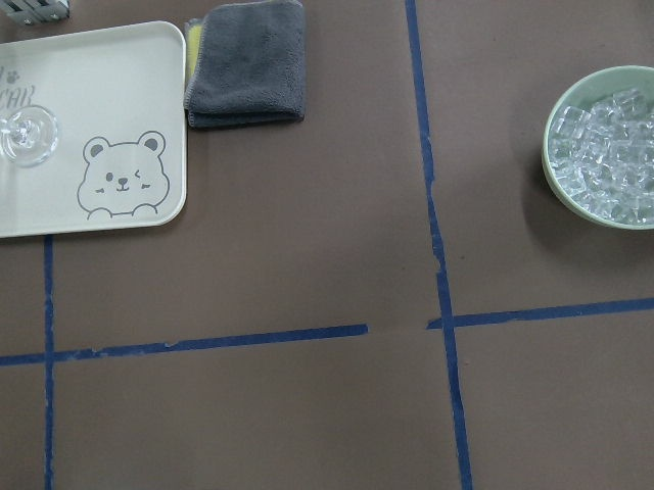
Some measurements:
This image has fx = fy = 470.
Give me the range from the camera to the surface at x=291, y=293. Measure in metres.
Roughly 0.451 m.
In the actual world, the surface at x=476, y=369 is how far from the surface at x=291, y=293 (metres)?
Roughly 0.181 m.
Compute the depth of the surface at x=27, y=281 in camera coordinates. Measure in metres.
Roughly 0.493 m.
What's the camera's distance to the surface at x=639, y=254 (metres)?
Roughly 0.412 m.
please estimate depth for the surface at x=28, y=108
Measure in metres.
Roughly 0.520 m.
